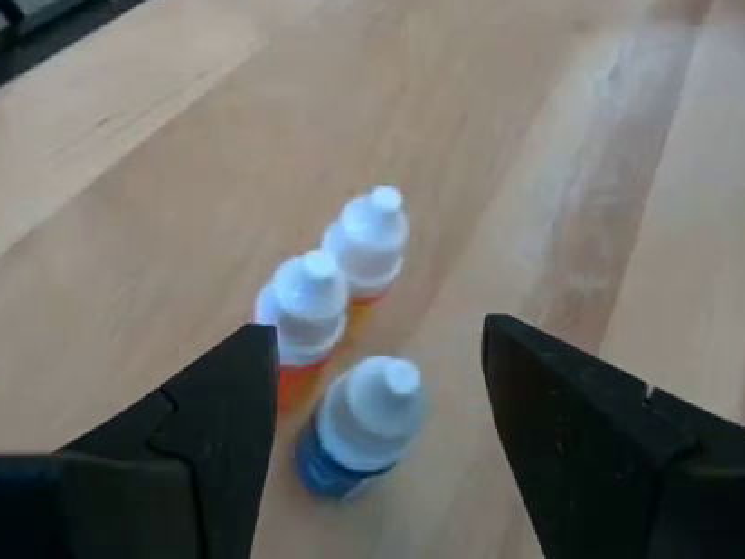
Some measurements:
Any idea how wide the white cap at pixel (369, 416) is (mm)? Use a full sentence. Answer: Measured across, the white cap at pixel (369, 416) comes to 17 mm.
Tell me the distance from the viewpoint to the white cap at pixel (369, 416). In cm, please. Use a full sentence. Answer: The distance between the lens and the white cap at pixel (369, 416) is 9.5 cm.
